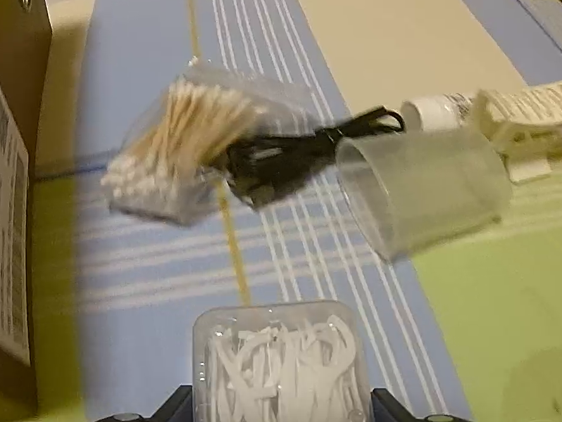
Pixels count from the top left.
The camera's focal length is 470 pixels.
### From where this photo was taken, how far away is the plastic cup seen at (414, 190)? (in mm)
Approximately 194 mm.

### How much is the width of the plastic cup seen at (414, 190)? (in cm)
Approximately 5.2 cm.

